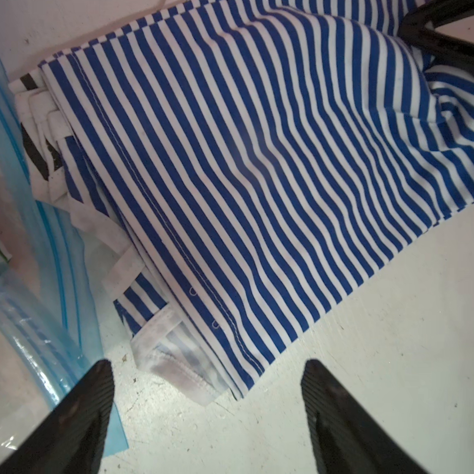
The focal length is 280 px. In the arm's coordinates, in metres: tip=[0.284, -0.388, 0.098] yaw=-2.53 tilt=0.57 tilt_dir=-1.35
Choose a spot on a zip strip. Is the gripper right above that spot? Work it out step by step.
Zip strip: at (60, 255)
Where the gripper would land: (178, 324)
Gap right in the image ≈ -0.065 m
Gap up in the image ≈ 0.036 m
Image right, in the arm's axes = (cos(yaw), sin(yaw)) = (cos(-2.53), sin(-2.53)) = (-0.819, -0.574)
Image up, in the arm's axes = (-sin(yaw), cos(yaw)) = (0.574, -0.819)
Move = gap right × image right + gap up × image up = -0.065 × (-0.819, -0.574) + 0.036 × (0.574, -0.819) = (0.074, 0.008) m
New position = tip + move = (0.284, -0.388) + (0.074, 0.008) = (0.358, -0.380) m
Length of the move = √(0.074² + 0.008²) = 0.074 m
Lined up (within 0.02 m)? 0.074 ≥ 0.02, so no
